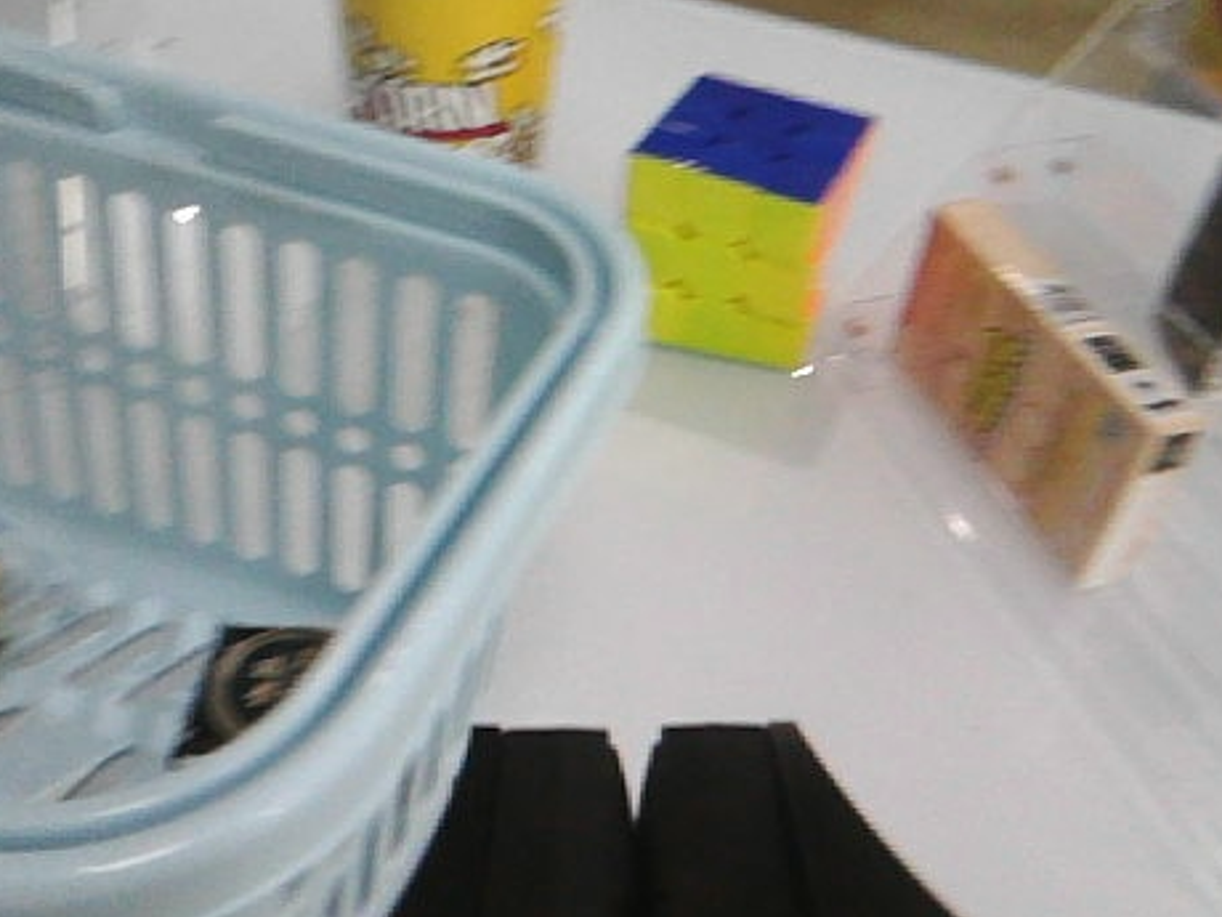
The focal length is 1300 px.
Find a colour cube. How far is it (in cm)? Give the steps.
Position in the image: (745, 171)
Opposite edges: (697, 349), (764, 92)
Span in the image = √((764 - 697)² + (349 - 92)²) = 266 px
Physical span ≈ 12.1 cm
Depth = focal length × physical span / span in the image = 1300 × 12.1 / 266 = 59.1 cm
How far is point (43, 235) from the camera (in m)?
0.405
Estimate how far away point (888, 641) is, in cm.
49.1
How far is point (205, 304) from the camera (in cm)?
39.7
